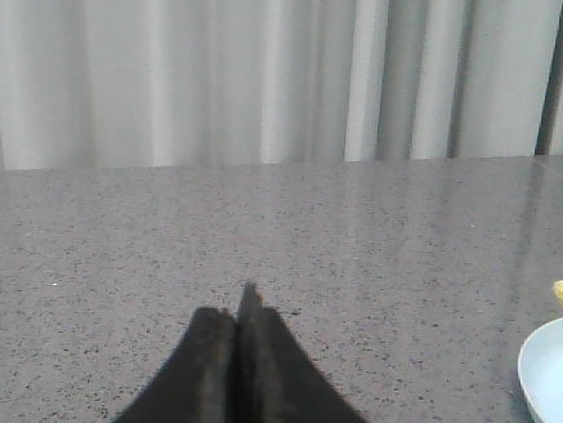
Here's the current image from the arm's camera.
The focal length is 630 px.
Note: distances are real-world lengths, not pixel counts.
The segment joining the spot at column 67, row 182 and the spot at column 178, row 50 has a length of 8 inches.
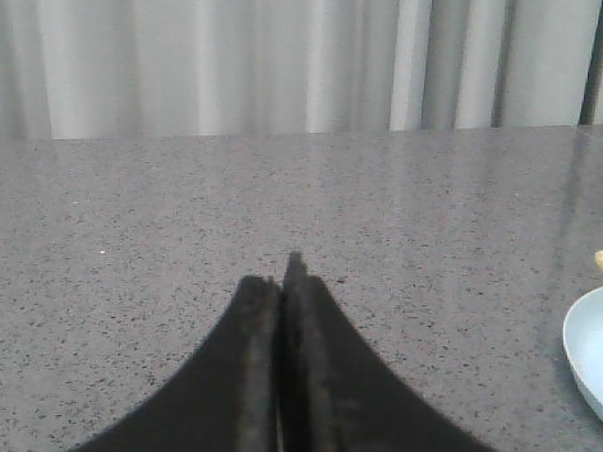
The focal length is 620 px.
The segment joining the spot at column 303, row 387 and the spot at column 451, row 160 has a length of 25 inches.
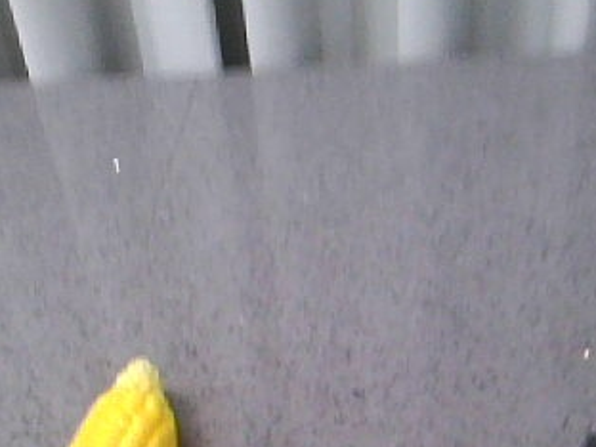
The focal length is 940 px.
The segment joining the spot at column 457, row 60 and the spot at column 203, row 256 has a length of 11 inches.
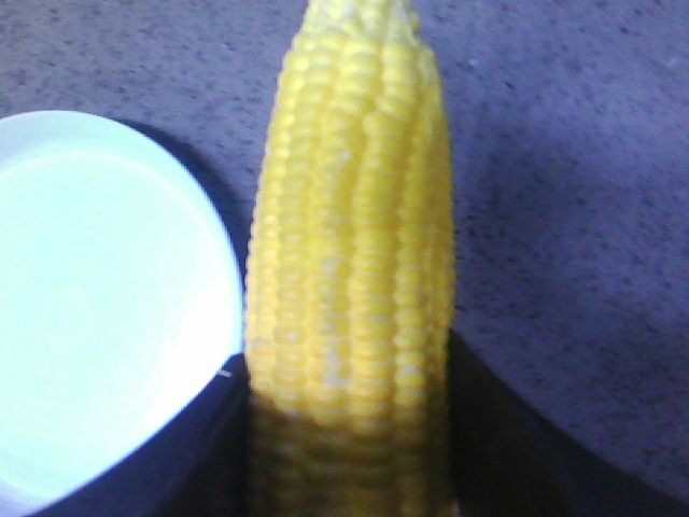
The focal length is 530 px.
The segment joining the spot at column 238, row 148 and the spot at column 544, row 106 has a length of 5 inches.
